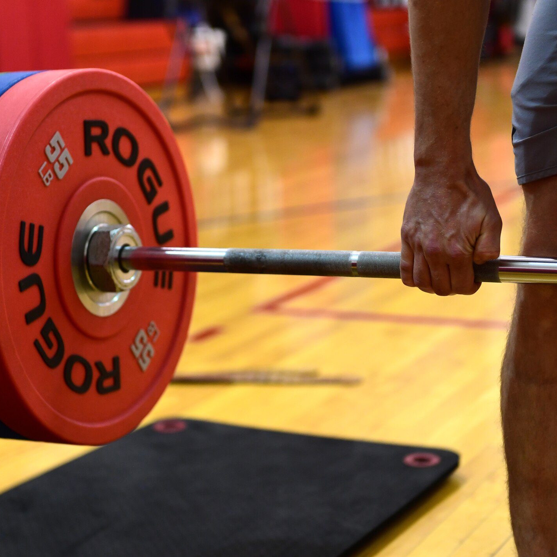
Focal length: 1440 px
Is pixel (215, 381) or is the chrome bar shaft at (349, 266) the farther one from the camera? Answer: pixel (215, 381)
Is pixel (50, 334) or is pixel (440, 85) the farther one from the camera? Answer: pixel (50, 334)
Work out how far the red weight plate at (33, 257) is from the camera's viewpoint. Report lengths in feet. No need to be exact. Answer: approx. 6 ft
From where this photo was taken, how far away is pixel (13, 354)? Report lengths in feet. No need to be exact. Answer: approx. 5 ft
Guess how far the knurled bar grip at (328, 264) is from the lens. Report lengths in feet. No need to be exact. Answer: approx. 6 ft
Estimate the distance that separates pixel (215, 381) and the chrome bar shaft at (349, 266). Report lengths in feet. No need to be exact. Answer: approx. 3 ft
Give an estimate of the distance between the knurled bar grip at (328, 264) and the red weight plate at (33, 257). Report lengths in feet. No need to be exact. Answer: approx. 1 ft
